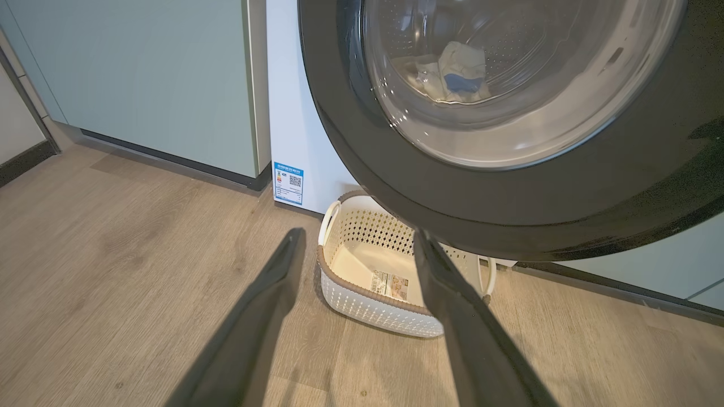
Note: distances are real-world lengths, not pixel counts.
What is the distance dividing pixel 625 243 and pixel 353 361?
41.8 centimetres

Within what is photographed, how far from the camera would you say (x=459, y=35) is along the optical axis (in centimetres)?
37.8

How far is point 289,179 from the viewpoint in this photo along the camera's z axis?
2.014 feet

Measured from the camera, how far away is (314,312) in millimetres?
520

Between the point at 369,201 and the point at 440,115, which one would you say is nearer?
the point at 440,115

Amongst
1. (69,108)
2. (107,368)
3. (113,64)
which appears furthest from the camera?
(69,108)

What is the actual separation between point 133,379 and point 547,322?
30.79 inches

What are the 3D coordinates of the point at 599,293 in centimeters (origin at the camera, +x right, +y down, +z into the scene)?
(60.0, 24.3, 67.4)

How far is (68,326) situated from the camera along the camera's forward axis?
445 millimetres

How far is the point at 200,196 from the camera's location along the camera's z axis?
0.69 meters

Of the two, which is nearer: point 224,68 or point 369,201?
point 224,68

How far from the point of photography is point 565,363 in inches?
20.94

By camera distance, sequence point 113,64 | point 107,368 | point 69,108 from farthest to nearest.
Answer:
point 69,108 → point 113,64 → point 107,368

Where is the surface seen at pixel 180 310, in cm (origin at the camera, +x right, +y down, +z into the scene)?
(-32.9, 20.7, 49.5)

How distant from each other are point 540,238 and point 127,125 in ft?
2.66

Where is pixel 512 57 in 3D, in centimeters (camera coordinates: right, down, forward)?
(20.9, -19.2, 37.4)

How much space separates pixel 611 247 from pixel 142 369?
0.64 metres

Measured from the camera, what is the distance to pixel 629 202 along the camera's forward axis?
0.22 metres

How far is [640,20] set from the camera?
0.30 metres

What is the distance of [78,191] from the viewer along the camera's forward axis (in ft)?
2.12

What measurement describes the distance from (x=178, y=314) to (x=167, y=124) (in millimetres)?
387

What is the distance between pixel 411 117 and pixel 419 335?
379 mm

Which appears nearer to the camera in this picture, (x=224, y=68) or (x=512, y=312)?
(x=224, y=68)
